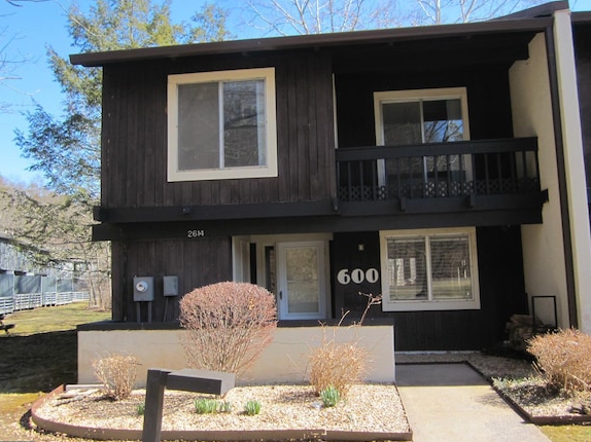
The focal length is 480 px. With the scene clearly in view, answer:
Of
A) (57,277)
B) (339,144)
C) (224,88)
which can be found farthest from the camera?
(57,277)

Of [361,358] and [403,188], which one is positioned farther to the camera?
[403,188]

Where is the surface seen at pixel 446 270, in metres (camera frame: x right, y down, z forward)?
(2.85, 0.94, 9.23)

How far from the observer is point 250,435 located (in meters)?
4.99

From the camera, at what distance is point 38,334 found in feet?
44.0

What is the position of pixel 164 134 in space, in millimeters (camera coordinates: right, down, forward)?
(-2207, -1462, 8091)

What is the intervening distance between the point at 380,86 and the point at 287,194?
3416 mm

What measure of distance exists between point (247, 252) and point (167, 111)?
132 inches

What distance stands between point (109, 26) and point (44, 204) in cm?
741

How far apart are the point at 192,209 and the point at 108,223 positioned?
57.8 inches

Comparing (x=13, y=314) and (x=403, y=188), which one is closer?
(x=403, y=188)

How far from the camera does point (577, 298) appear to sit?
7126 mm

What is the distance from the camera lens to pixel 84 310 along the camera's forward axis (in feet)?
82.8

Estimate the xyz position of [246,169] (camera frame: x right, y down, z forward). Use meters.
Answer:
(-0.80, -0.85, 7.92)

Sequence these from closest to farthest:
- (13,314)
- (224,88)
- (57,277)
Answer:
(224,88), (13,314), (57,277)

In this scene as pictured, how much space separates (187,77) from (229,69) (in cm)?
72

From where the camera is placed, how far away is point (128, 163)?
318 inches

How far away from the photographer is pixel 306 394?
20.7 ft

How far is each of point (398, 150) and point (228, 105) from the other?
2970mm

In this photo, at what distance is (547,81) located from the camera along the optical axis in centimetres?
780

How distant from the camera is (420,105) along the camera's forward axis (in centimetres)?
966

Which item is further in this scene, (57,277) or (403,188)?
(57,277)

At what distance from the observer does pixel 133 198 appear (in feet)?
26.3
